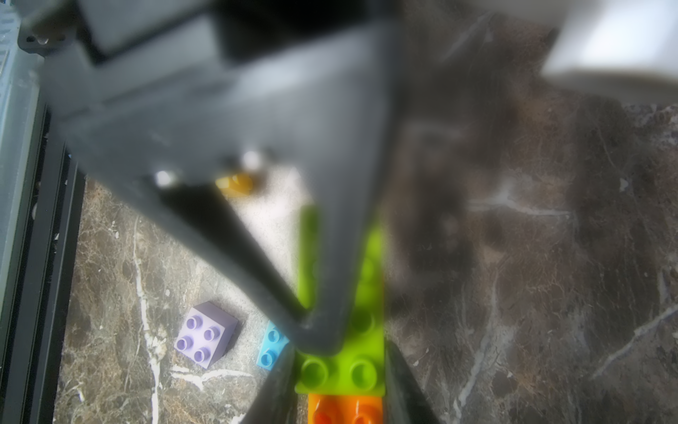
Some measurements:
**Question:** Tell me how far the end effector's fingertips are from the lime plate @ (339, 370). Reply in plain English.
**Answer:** The separation between the fingertips and the lime plate @ (339, 370) measures 1.3 cm.

